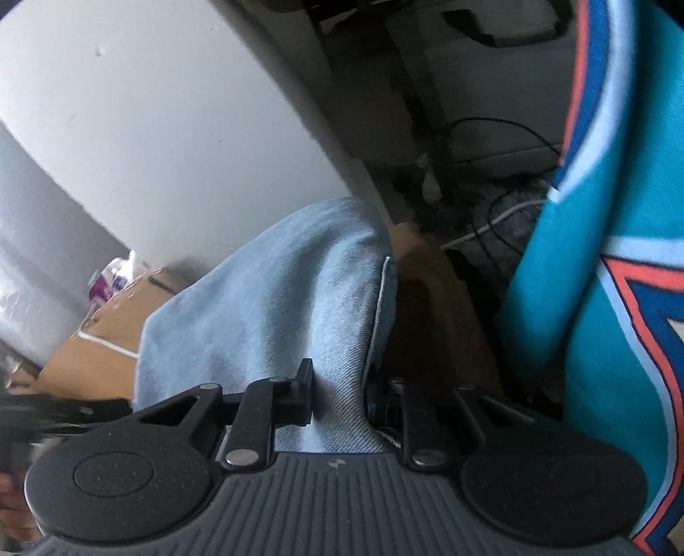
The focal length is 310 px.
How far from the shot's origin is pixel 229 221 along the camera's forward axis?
11.64 inches

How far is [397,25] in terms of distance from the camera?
0.976ft

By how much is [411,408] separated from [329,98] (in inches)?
23.28

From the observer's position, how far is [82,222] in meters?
0.527

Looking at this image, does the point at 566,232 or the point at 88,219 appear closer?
the point at 566,232

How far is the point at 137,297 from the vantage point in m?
0.311

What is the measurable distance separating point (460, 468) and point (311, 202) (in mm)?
274

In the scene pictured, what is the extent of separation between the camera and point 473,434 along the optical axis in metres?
0.066

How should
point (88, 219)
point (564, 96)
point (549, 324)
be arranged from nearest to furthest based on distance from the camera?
point (549, 324) < point (564, 96) < point (88, 219)

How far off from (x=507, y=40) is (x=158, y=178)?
44.0 cm

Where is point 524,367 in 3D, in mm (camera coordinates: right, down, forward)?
(129, 53, 189)

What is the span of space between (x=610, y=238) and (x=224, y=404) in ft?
0.458

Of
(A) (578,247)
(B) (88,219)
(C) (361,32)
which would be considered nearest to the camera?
(A) (578,247)

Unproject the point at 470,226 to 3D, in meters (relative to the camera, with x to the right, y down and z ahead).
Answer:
(0.180, -0.087, 0.402)

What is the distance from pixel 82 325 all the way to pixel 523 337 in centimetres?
60.4

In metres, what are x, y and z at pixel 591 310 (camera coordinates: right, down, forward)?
(0.112, 0.009, 0.107)

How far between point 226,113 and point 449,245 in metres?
0.306

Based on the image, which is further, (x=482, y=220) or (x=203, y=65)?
(x=482, y=220)

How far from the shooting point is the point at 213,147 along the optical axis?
24.1 centimetres

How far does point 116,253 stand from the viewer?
0.599 metres

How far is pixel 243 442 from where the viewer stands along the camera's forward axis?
60mm

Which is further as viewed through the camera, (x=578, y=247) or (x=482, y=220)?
(x=482, y=220)

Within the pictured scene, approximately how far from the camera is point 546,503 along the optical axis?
38mm
